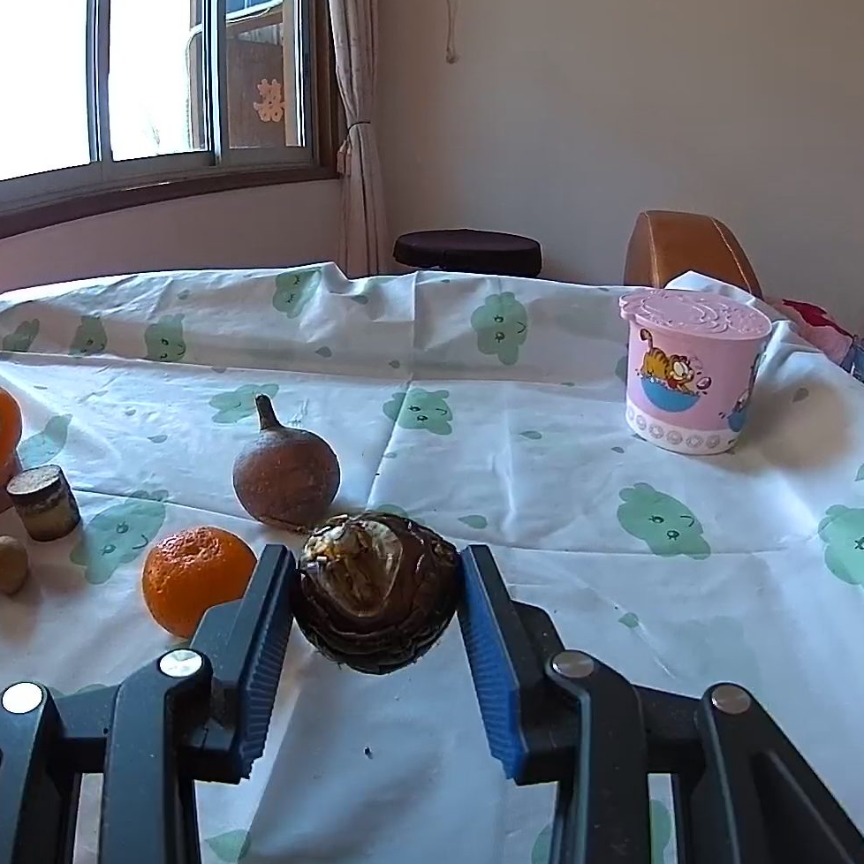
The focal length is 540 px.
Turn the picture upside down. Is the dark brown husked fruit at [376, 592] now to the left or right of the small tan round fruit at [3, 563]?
left

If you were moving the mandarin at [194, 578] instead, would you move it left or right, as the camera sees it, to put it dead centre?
right

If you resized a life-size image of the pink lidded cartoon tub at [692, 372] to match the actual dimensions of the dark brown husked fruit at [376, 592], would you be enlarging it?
no

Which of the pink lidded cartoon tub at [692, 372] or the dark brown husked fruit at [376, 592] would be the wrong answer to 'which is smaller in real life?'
the pink lidded cartoon tub

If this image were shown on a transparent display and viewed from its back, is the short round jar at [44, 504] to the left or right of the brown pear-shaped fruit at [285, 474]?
right

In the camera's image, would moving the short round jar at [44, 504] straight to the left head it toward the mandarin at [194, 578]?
no

